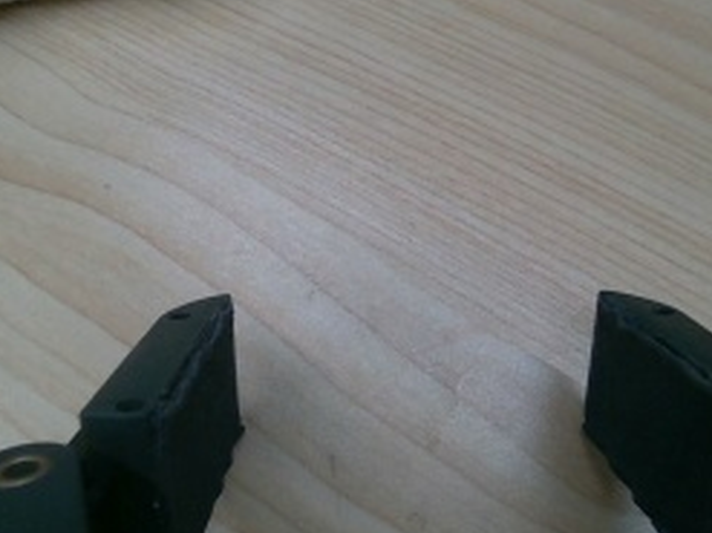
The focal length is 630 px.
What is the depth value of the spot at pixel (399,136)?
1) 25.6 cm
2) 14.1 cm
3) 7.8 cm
2
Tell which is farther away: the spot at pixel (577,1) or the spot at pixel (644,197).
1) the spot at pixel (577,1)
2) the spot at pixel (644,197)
1
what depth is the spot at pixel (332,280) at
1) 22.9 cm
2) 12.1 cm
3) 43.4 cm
2
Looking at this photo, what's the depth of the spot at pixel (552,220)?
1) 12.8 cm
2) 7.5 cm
1
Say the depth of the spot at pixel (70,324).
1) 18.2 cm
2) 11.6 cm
2
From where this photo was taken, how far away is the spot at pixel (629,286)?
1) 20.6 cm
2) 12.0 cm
2
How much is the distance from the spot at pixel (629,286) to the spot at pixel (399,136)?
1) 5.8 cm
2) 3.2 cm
1
